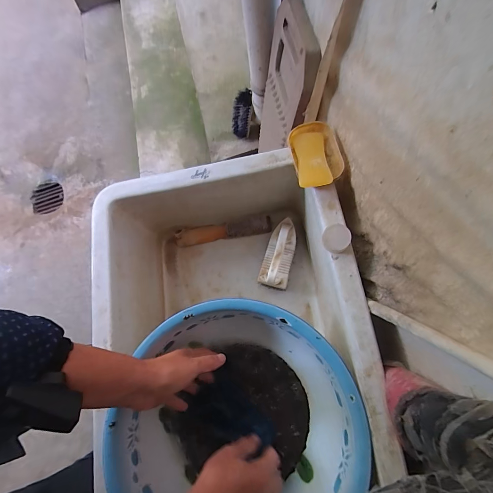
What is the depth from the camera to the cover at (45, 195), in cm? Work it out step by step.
Edges: (47, 181), (47, 214)
True size across the line of sight ~ 16.0 cm
Size in the image = 214 - 181 = 33 px
Focal length ~ 300 px
Distance from the camera = focal length * true size / size in the image = 300 * 16.0 / 33 = 145.5 cm
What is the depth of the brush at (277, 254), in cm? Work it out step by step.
Edges: (288, 217), (271, 287)
True size across the line of sight ~ 14.5 cm
Size in the image = sqrt((288 - 271)**2 + (287 - 217)**2) = 72 px
Distance from the camera = focal length * true size / size in the image = 300 * 14.5 / 72 = 60.4 cm
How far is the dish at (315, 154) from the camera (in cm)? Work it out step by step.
Edges: (307, 122), (324, 186)
True size across the line of sight ~ 10.1 cm
Size in the image = sqrt((324 - 307)**2 + (186 - 122)**2) = 66 px
Distance from the camera = focal length * true size / size in the image = 300 * 10.1 / 66 = 45.9 cm
